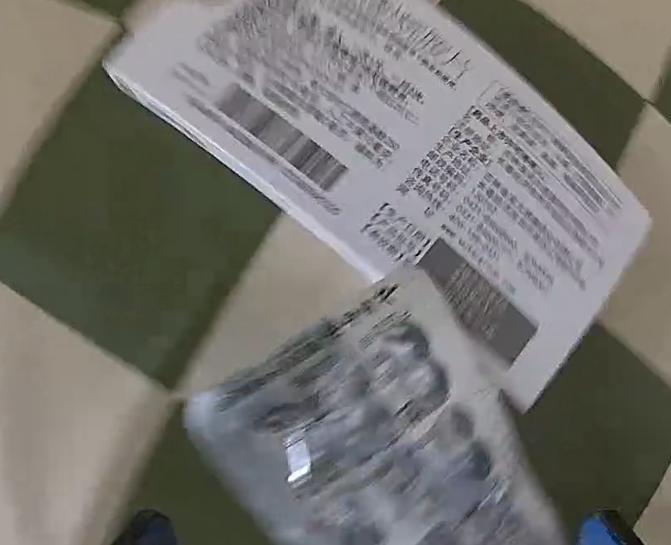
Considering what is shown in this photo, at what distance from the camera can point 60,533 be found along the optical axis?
6.78 inches

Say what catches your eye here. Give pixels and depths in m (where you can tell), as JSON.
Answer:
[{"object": "silver wrapper", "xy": [381, 484]}, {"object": "checkered desk", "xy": [59, 237], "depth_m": 0.184}, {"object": "white printed box", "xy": [381, 138]}]

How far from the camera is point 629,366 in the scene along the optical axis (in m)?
0.22

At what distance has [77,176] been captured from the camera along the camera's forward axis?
0.613 feet

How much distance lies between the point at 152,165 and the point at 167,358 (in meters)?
0.08

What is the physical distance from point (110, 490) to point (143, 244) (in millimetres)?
100

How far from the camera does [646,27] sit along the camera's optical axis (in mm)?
242

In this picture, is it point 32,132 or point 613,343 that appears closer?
point 32,132

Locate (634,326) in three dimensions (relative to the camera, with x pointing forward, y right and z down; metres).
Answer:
(0.221, 0.149, 0.022)

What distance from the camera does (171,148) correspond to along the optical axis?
0.19 m

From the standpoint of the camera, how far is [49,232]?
0.18m

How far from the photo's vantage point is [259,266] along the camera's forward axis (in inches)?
7.69

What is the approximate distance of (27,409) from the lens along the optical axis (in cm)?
17.5

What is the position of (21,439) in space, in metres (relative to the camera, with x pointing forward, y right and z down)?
(0.173, -0.133, 0.062)

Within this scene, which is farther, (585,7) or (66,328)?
(585,7)

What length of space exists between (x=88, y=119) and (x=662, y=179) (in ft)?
0.92

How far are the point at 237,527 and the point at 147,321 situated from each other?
0.299 feet
